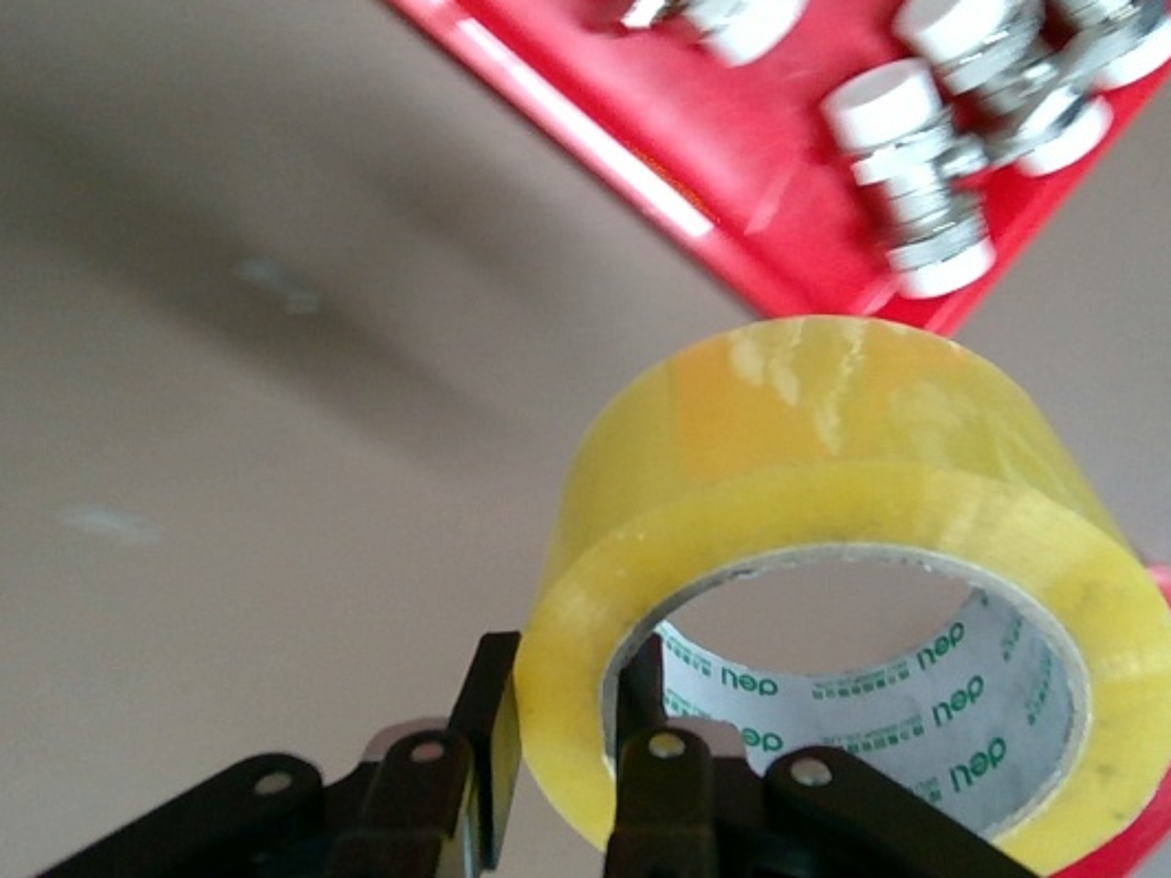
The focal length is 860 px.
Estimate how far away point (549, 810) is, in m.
0.503
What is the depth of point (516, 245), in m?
0.376
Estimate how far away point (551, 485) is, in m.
0.424
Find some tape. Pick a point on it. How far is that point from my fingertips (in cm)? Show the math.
Where the fingertips would meet: pixel (569, 681), depth ≈ 16.4 cm
Tape: pixel (784, 443), depth ≈ 12.4 cm
Forward = object depth − fingertip depth = 12.4 − 16.4 = -4.0 cm
Right of the fingertips ≈ 3.4 cm
Down from the fingertips ≈ -5.0 cm
Straight-line distance = √(forward² + right² + down²) = √((-4.0)² + 3.4² + (-5.0)²) = 7.2 cm
